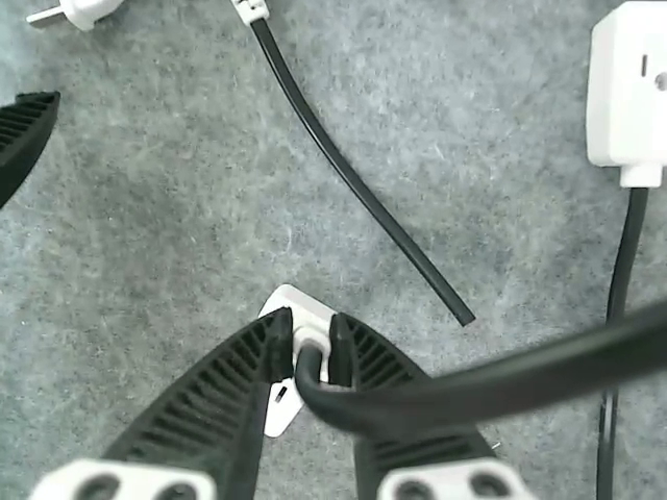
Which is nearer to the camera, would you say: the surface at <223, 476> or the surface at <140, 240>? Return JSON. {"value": "surface at <223, 476>"}
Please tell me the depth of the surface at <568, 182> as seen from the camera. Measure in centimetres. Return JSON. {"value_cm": 17.1}
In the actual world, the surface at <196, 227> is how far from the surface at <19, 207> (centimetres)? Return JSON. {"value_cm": 7.0}
